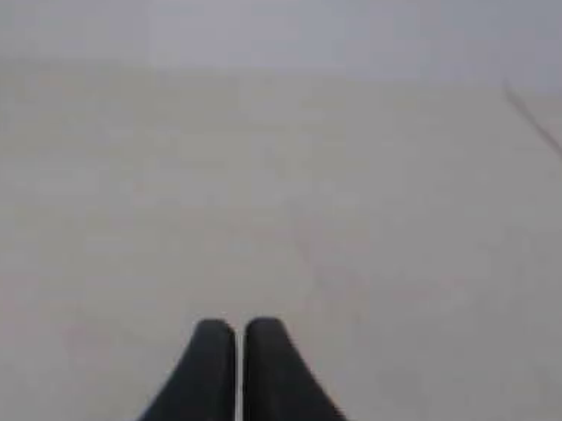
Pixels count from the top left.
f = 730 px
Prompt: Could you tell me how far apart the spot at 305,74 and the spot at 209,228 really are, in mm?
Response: 257 mm

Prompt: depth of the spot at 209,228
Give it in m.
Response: 0.478 m

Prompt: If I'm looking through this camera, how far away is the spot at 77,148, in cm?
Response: 53.9 cm

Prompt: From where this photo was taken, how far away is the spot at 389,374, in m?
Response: 0.390 m

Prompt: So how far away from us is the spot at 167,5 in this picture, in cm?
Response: 62.0 cm

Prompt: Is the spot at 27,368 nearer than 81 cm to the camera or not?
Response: yes

